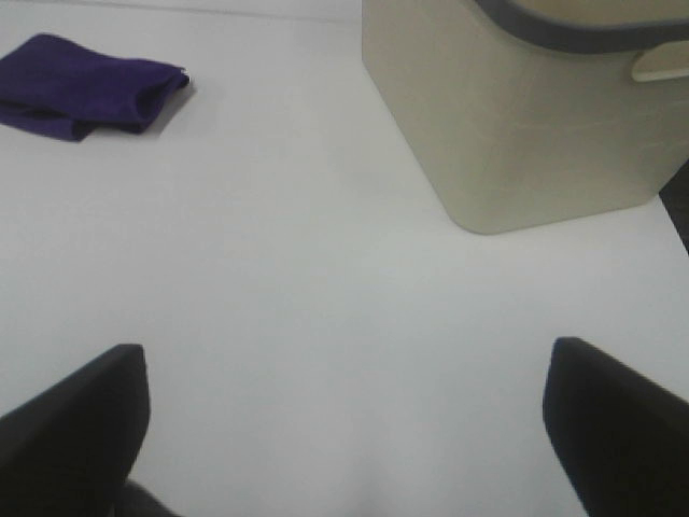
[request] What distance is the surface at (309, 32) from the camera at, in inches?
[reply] 25.5 inches
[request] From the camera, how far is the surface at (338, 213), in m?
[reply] 0.475 metres
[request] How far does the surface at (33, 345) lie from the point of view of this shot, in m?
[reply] 0.396 metres
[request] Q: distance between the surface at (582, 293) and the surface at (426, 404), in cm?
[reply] 16.4 centimetres
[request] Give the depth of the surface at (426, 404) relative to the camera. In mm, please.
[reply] 371 millimetres
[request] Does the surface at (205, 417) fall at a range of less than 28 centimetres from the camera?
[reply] nope
